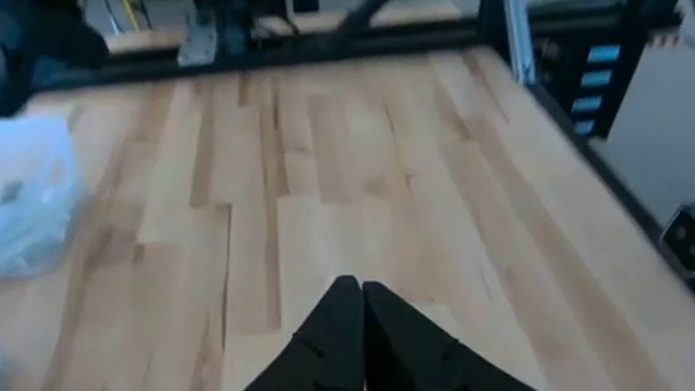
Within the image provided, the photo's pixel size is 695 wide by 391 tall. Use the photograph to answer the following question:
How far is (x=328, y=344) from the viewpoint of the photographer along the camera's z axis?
0.073m

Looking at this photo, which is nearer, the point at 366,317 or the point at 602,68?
the point at 366,317

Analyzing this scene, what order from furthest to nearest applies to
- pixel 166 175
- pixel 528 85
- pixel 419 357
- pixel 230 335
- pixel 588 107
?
pixel 588 107
pixel 528 85
pixel 166 175
pixel 230 335
pixel 419 357

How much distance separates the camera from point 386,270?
40.9 centimetres

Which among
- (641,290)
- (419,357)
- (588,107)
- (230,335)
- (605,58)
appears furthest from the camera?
(588,107)

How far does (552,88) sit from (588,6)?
0.415 feet

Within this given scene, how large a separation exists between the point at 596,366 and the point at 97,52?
407 millimetres

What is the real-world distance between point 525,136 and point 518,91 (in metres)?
0.099

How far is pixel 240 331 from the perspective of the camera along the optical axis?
367 mm

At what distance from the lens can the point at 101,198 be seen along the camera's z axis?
0.488 m

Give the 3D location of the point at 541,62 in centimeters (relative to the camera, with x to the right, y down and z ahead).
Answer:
(28.2, -19.3, 73.5)

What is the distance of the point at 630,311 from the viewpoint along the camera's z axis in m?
0.373

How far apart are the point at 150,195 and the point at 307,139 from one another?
18.1 cm

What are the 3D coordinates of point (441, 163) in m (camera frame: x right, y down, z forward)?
(0.097, -0.032, 0.517)

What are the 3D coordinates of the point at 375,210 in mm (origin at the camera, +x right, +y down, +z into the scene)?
(26, 15, 465)

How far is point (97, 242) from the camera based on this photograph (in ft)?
1.447

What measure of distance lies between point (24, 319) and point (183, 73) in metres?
0.407

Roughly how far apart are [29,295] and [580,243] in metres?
0.473

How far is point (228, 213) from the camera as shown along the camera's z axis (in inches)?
18.42

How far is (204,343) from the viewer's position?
359 mm

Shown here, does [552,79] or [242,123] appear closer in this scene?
[242,123]

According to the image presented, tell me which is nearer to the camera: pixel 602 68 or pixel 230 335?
pixel 230 335

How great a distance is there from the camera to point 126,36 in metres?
0.761
